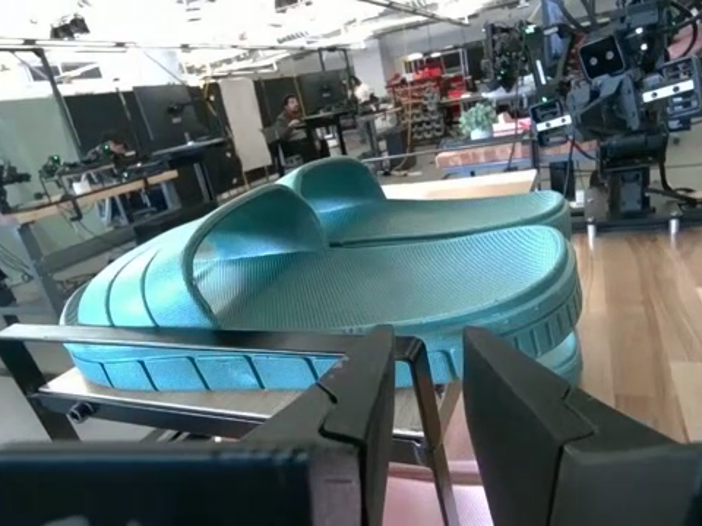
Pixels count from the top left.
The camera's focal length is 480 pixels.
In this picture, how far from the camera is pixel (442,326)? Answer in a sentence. In this image, the depth of pixel (442,326) is roughly 6.2 inches.
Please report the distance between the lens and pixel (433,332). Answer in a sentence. Along the camera's viewing axis, pixel (433,332) is 6.2 inches out.
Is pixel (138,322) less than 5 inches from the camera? Nope.
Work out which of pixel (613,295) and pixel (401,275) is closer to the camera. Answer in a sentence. Pixel (613,295) and pixel (401,275) differ in depth, and the closer of them is pixel (401,275).
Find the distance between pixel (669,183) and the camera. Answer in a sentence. Looking through the camera, pixel (669,183) is about 25.9 inches away.
